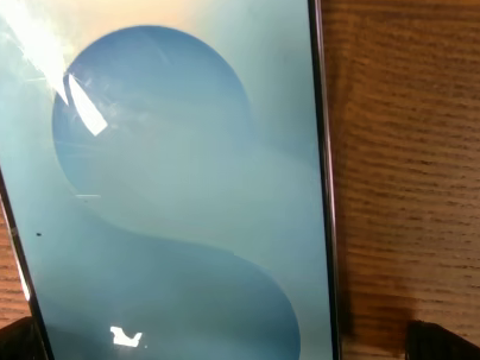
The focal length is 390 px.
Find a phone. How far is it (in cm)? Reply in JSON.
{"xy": [145, 89], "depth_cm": 8.1}
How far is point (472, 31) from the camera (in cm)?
8.1
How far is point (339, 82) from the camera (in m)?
0.083
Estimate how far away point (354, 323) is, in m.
0.098
